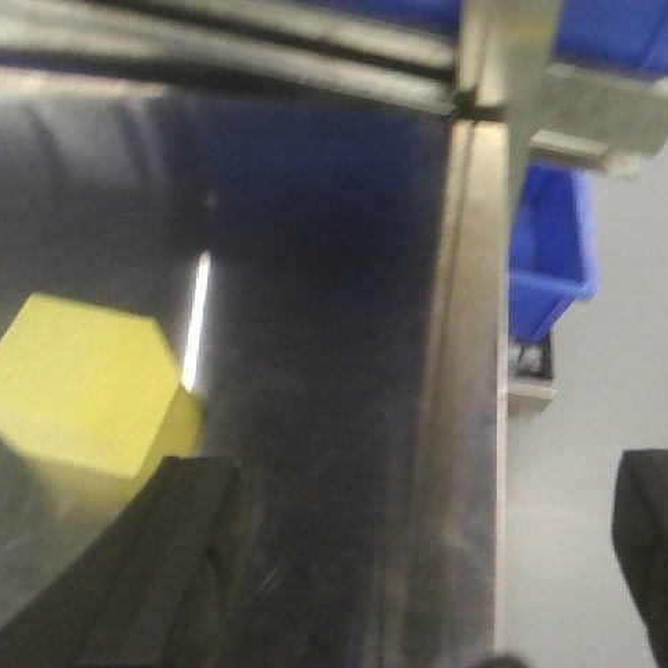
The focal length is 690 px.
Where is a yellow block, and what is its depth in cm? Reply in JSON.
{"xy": [85, 395], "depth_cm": 29.5}
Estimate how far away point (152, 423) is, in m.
0.32
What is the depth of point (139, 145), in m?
0.48
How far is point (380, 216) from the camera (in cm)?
45.9
